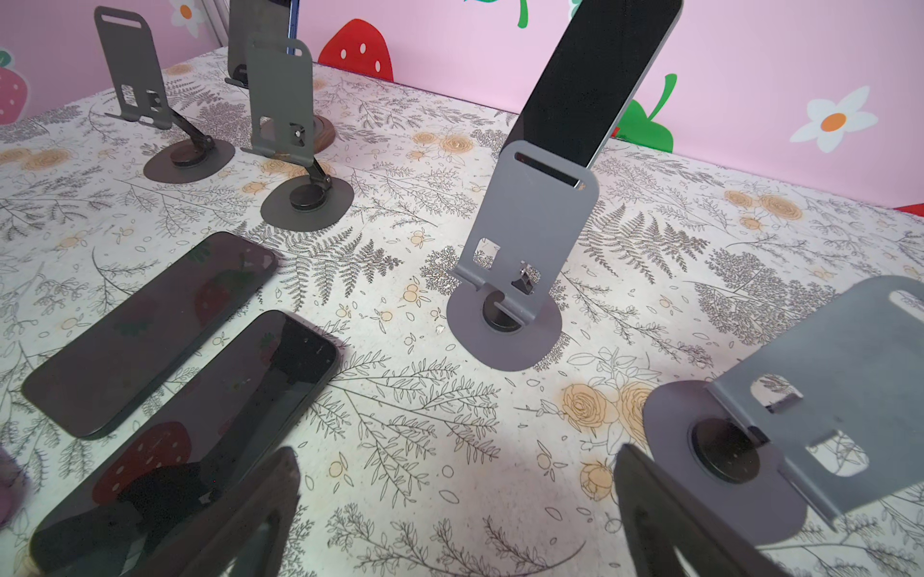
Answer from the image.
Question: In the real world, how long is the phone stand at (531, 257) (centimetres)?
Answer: Approximately 13.2 centimetres.

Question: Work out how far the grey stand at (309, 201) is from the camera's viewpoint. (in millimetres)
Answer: About 310 millimetres.

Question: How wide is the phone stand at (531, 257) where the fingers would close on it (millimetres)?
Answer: It's about 59 millimetres across.

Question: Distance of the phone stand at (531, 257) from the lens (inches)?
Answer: 7.2 inches or so.

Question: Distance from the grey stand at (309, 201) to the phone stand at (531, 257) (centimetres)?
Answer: Somewhere around 23.0 centimetres.

